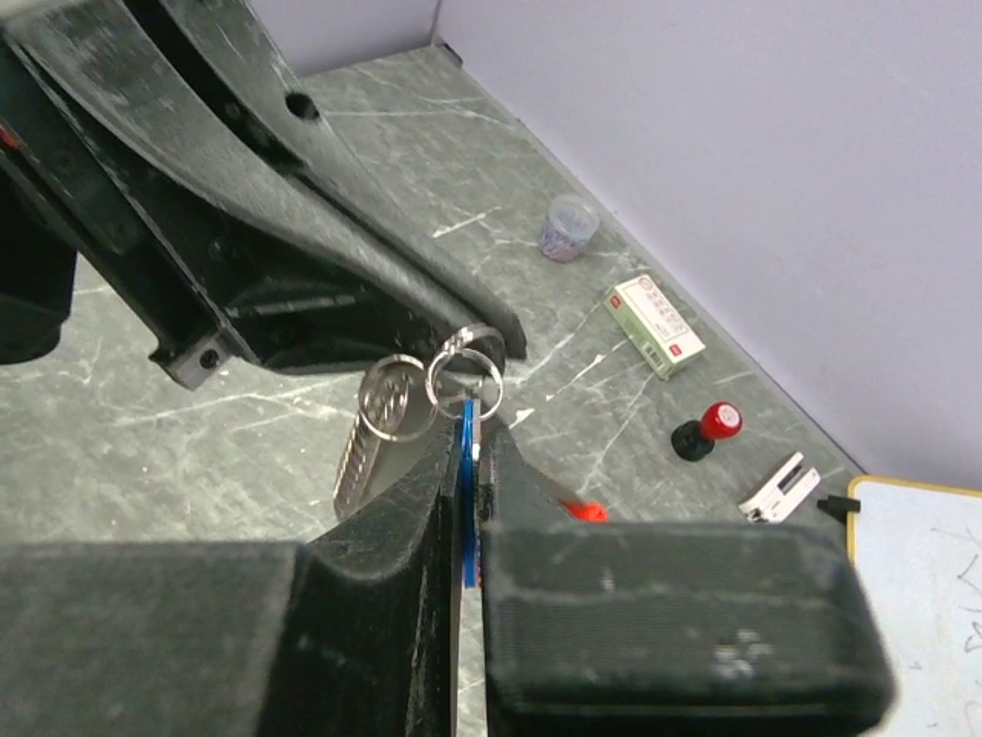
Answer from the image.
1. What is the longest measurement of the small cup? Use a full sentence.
The length of the small cup is about 0.080 m.
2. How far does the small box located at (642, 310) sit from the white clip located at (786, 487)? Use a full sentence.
The distance from the white clip located at (786, 487) to the small box located at (642, 310) is 0.238 m.
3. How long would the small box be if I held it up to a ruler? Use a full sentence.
Judging from the image, the small box is about 0.114 m long.
